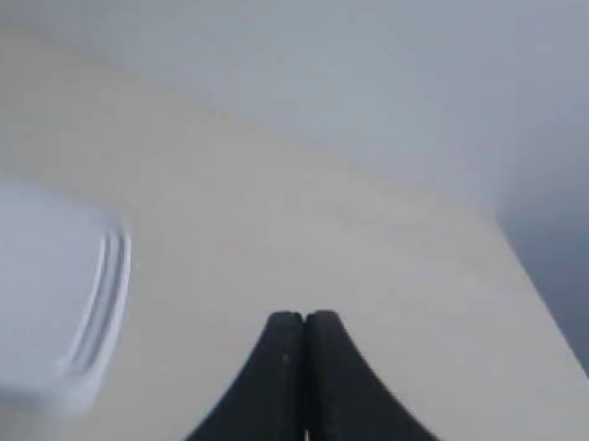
The spot at pixel (531, 224) has a depth from the camera of 0.81m.
Checking the spot at pixel (276, 22) against the spot at pixel (553, 157), the one with less depth is the spot at pixel (276, 22).
The depth offset of the spot at pixel (171, 52) relative to the spot at pixel (77, 418) is 0.33m.
The direct distance between the spot at pixel (171, 194) and the spot at pixel (531, 224) works out to 0.51m.
The depth of the spot at pixel (206, 350) is 0.40m.
The estimated depth of the spot at pixel (171, 194) from the camera is 0.53m.
